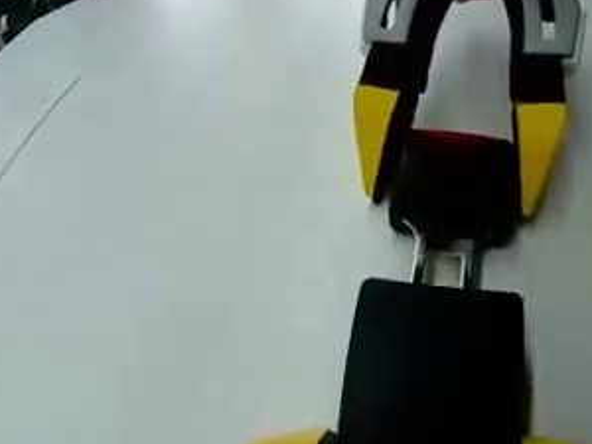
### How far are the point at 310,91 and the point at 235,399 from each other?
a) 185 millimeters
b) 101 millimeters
a

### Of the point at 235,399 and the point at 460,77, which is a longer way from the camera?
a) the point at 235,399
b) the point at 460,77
b

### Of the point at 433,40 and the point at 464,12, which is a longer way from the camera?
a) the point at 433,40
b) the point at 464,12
b

